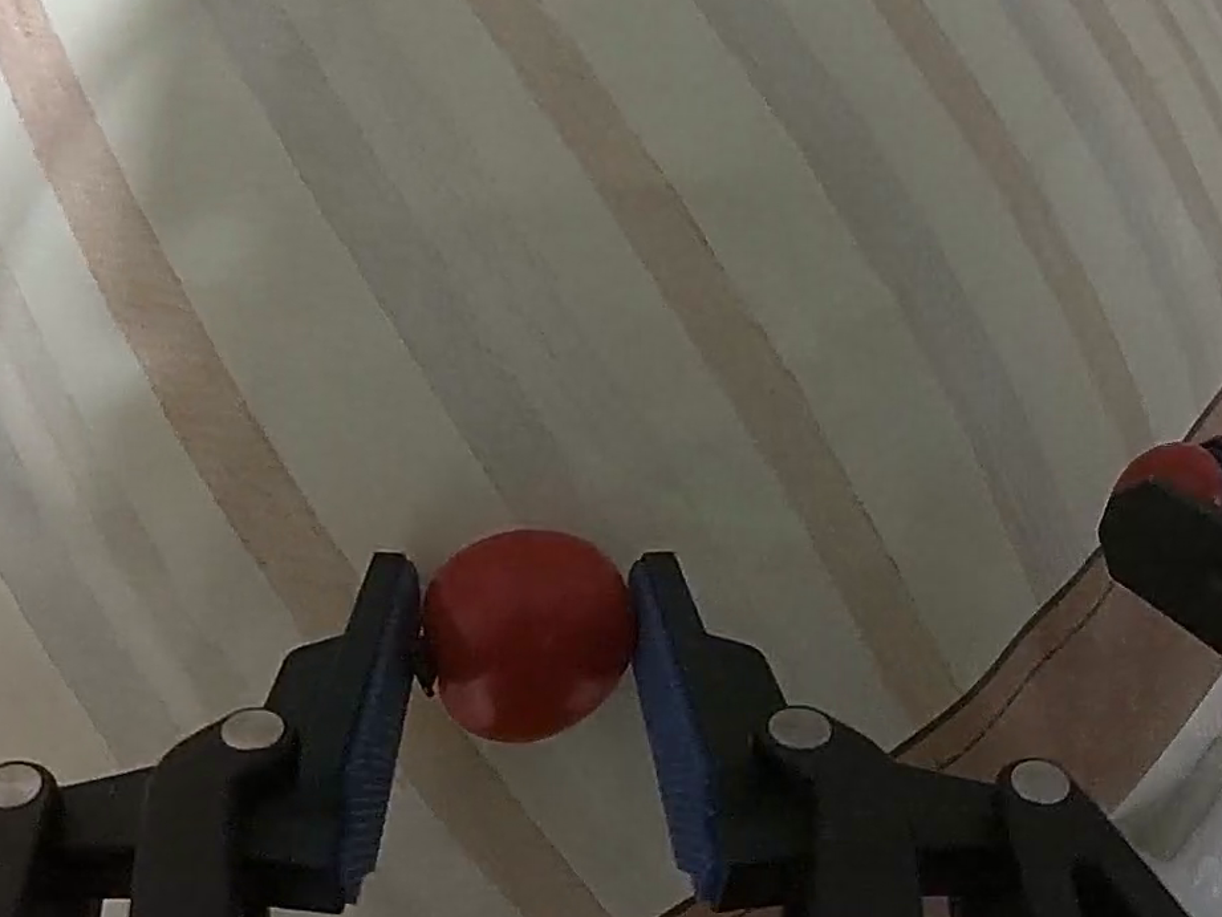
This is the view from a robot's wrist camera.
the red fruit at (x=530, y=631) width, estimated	0.029 metres
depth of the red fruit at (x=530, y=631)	0.107 metres
